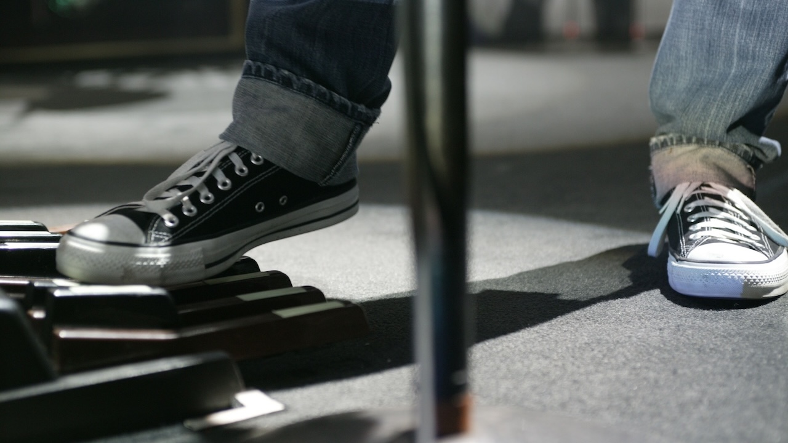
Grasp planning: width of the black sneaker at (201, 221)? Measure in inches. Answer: Somewhere near 4.0 in.
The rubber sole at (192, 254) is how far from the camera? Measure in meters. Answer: It's roughly 1.055 m from the lens.
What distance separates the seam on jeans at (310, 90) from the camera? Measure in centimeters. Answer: About 112.0 cm.
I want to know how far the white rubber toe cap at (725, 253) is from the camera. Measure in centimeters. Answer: Somewhere near 110.0 cm.
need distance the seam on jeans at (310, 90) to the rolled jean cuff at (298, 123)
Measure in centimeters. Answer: Approximately 3.4 cm.
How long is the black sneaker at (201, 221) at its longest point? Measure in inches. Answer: Roughly 10.9 in.
